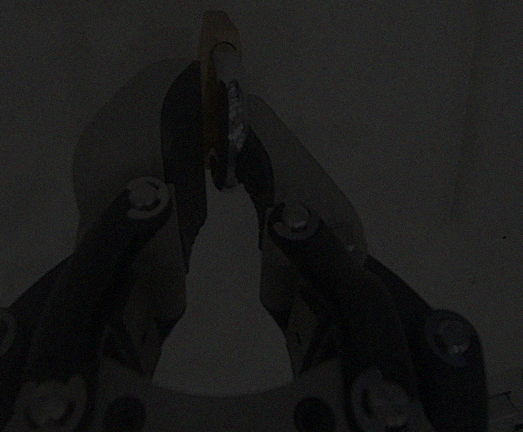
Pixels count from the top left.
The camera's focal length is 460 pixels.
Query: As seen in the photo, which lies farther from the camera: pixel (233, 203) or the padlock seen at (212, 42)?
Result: pixel (233, 203)
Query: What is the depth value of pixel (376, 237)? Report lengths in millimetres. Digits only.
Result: 224
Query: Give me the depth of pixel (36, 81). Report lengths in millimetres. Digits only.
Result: 145
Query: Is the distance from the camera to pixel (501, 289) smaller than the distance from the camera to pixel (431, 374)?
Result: no
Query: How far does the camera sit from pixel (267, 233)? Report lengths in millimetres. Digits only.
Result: 93
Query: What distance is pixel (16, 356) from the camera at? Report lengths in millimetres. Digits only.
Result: 75
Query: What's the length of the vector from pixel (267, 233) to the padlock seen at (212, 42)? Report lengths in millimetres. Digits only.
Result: 61
